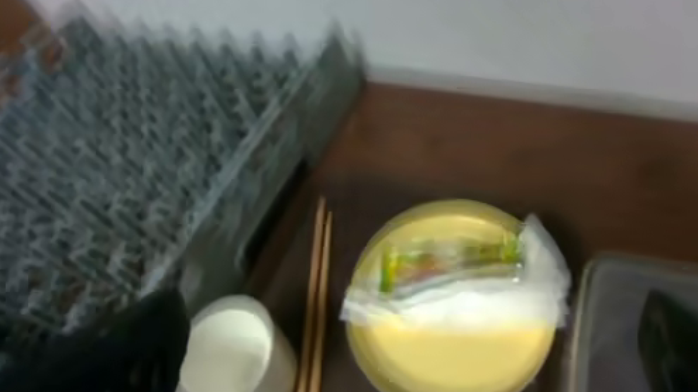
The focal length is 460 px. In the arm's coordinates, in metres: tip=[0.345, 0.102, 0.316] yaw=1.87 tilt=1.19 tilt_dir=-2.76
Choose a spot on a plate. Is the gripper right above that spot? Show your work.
Plate: pixel (451, 337)
Where the gripper would land: below the picture
Offset right in the picture ≈ -0.020 m
Offset up in the picture ≈ 0.124 m
Picture right, in the arm's axes = (cos(yaw), sin(yaw)) = (cos(1.87), sin(1.87)) = (-0.295, 0.956)
Picture up, in the arm's axes = (-sin(yaw), cos(yaw)) = (-0.956, -0.295)
Move = offset right × picture right + offset up × picture up = -0.020 × (-0.295, 0.956) + 0.124 × (-0.956, -0.295) = (-0.113, -0.056) m
New position = tip + move = (0.345, 0.102) + (-0.113, -0.056) = (0.232, 0.046) m
Distance to move = √((-0.113)² + (-0.056)²) = 0.126 m
Lined up (within 0.02 m)? 0.126 ≥ 0.02, so no
